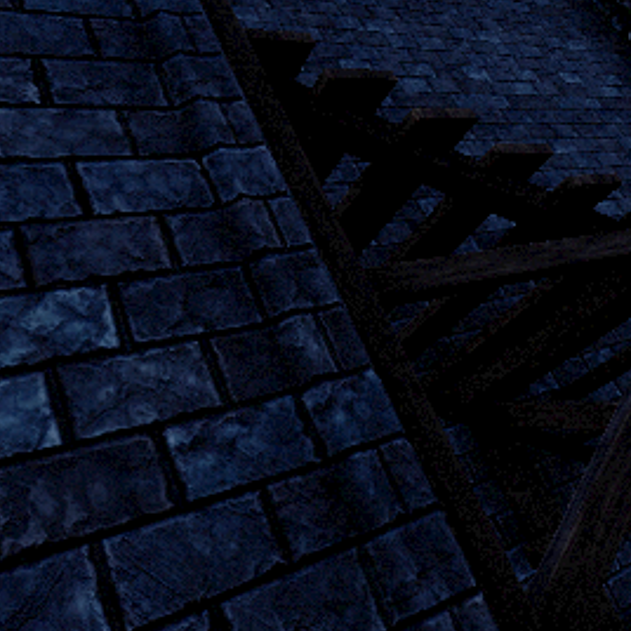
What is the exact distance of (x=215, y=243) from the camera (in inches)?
79.0

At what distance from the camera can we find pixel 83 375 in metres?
1.66

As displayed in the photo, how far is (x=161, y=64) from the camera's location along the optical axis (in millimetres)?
2260

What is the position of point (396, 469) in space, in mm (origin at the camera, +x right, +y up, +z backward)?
(193, -358, -1868)

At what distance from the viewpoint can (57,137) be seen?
6.37 ft

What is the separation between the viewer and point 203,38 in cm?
235

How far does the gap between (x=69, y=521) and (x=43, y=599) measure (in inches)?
5.6

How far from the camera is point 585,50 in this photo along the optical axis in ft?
28.1

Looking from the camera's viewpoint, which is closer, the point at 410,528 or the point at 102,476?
the point at 102,476

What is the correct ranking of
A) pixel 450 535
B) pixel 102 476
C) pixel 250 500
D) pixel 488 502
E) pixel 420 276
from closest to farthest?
pixel 102 476 → pixel 250 500 → pixel 450 535 → pixel 420 276 → pixel 488 502

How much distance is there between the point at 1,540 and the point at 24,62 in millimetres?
1282

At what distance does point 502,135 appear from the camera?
22.2 ft

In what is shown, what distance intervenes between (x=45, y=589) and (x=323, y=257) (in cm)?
116

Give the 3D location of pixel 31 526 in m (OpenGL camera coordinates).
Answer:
(-0.54, -0.39, -1.47)

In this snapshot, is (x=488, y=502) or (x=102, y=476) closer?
(x=102, y=476)

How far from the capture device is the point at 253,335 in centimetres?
192

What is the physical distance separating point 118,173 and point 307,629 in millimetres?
1193

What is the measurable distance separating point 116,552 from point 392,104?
17.5 ft

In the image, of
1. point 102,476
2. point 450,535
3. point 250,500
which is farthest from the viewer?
point 450,535

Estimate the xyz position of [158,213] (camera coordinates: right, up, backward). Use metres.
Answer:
(-0.42, 0.28, -1.97)

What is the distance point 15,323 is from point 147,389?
0.32m

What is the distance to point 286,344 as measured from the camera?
6.34 ft
